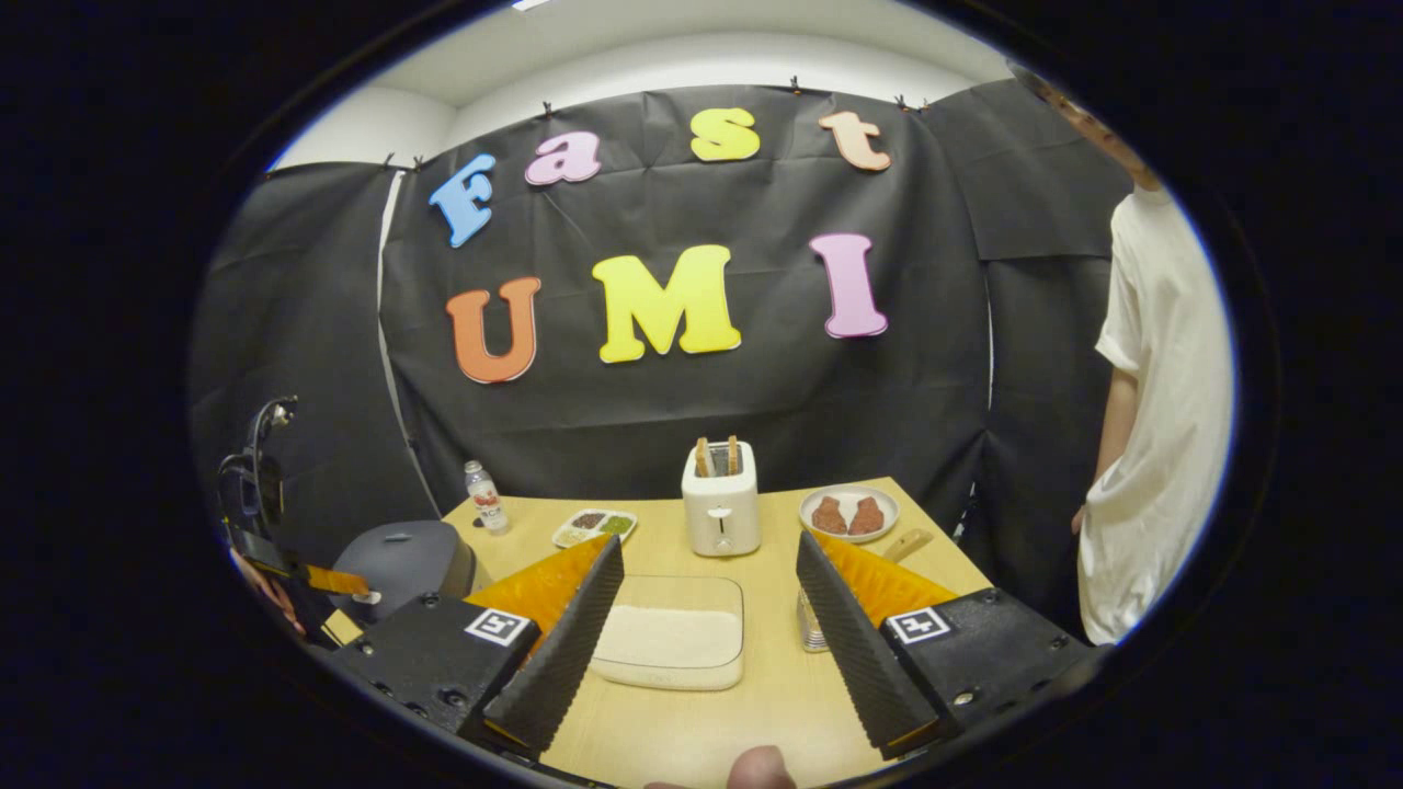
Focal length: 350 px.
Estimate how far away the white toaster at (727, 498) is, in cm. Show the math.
True span ≈ 11.9 cm
Edges: (684, 503), (757, 496)
Span in pixels = sqrt((757 - 684)^2 + (503 - 496)^2) = 73 px
Distance = focal length * true span / span in pixels = 350 * 11.9 / 73 = 57.1 cm
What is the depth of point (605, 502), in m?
0.815
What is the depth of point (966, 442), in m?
0.852
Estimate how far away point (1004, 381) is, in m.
0.743
